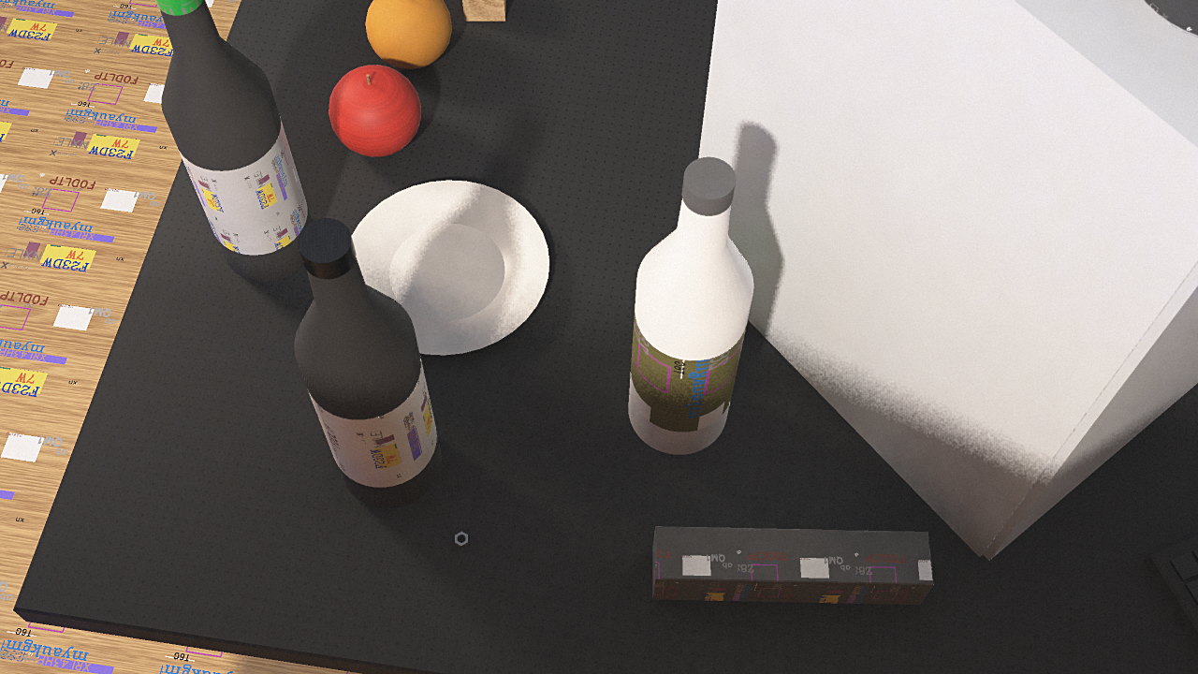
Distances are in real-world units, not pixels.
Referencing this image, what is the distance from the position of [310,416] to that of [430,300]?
0.133 metres

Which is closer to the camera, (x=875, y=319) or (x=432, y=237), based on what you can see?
(x=875, y=319)

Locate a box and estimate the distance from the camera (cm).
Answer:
(791, 565), 93.6 cm

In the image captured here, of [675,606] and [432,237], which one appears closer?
[675,606]

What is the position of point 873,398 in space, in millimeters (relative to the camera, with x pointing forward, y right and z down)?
(982, 199, 44)

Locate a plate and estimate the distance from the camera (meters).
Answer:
(455,262), 1.101 meters

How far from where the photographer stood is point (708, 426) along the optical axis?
99.3 cm

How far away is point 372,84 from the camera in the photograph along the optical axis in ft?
3.627

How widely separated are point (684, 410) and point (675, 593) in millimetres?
128

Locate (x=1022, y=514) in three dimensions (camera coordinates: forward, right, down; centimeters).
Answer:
(90.9, 28.4, 11.9)

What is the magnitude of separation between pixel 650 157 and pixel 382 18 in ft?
0.841

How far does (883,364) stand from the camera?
94.2 cm

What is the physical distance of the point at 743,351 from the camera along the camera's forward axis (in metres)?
1.069

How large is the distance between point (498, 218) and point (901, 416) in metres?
0.368

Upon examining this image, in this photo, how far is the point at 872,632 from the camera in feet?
3.146

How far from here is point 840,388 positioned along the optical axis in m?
1.017

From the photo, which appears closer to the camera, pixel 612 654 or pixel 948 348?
pixel 948 348

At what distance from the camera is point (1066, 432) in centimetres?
80.6

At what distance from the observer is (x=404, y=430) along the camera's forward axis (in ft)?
2.971
